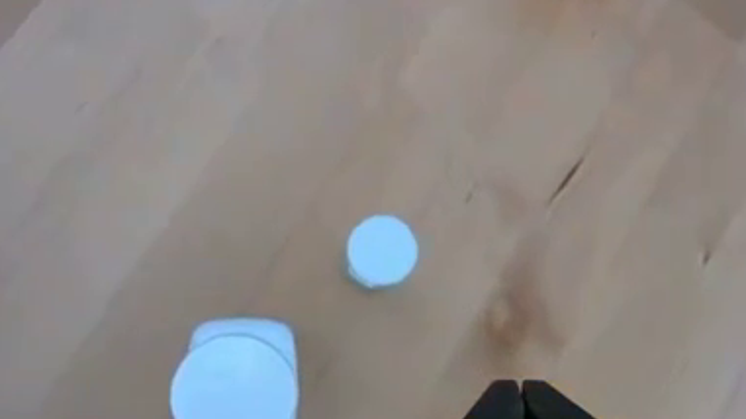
**Question:** If paper is unrolled rightward across the image from beyond both, which of the white cap seen at (382, 247) or the white bottle seen at (235, 382) vanishes under it first?
**Answer:** the white bottle

**Question:** Would a sideways shift to the camera's left take the gripper away from or toward the white bottle seen at (235, 382)?
**Answer:** toward

